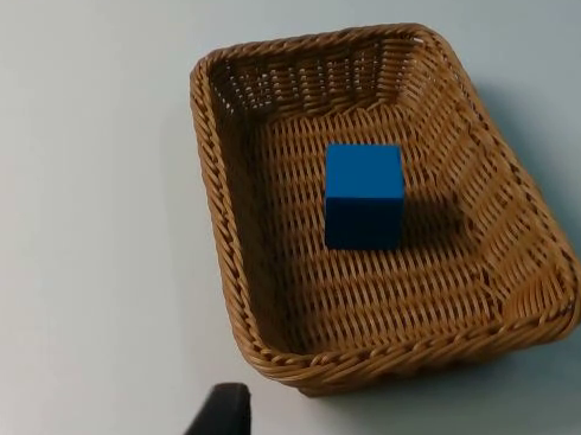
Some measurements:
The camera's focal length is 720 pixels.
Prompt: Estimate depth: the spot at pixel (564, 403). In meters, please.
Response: 0.432 m.

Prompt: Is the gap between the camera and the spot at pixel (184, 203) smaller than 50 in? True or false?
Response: True.

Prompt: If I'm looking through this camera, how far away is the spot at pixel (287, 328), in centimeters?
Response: 45.6 cm.

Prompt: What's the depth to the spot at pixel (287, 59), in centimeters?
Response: 57.5 cm.

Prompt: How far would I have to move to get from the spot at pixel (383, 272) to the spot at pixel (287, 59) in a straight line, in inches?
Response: 7.7 in.

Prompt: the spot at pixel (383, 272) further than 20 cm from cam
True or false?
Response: True.

